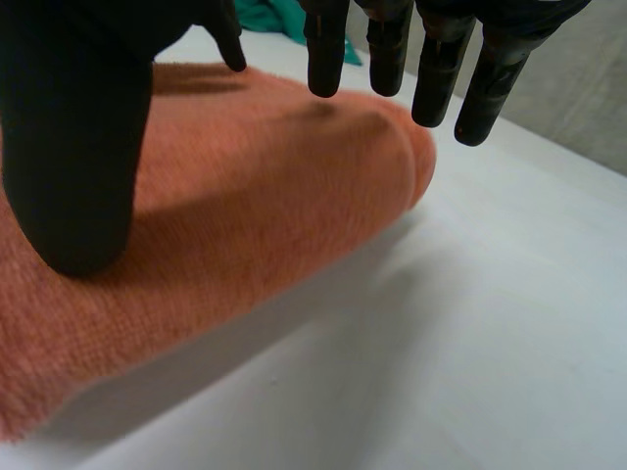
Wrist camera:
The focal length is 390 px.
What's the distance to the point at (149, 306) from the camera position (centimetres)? It's about 11.1 cm away.
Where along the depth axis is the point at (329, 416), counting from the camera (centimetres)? Close to 14.0 cm.
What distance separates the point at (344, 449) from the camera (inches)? 5.2 in.
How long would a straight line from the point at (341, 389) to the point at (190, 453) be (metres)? Around 0.058 m.
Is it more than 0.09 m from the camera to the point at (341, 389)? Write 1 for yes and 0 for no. 1
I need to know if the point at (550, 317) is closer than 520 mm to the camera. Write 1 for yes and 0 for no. 1
